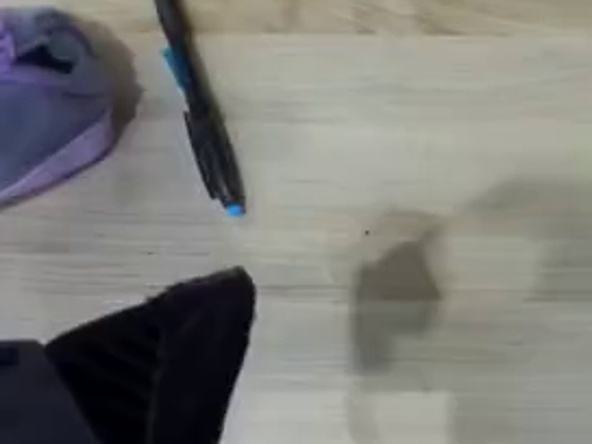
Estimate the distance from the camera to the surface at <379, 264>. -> Around 0.404 metres
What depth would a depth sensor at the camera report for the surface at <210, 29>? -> Around 0.427 metres
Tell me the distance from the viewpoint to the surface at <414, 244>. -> Around 0.402 metres
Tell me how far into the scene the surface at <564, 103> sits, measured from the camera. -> Around 0.390 metres
